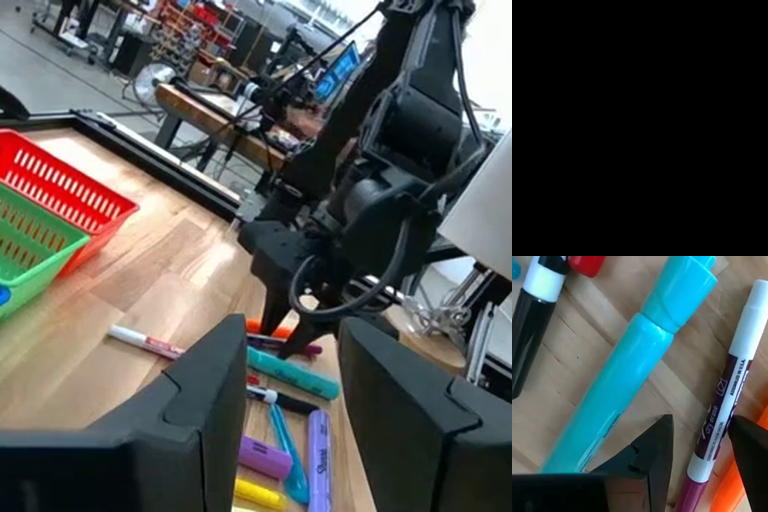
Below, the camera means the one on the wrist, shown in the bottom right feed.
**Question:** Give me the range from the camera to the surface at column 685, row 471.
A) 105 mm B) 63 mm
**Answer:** A

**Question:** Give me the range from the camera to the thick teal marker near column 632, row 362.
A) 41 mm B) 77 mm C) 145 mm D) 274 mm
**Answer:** B

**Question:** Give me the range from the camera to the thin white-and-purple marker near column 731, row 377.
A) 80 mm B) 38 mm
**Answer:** A

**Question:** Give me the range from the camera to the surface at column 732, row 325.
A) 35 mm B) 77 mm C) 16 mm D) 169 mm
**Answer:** B

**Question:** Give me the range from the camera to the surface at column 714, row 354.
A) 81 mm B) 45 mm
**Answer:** A

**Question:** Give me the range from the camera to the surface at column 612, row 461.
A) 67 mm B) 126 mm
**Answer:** A

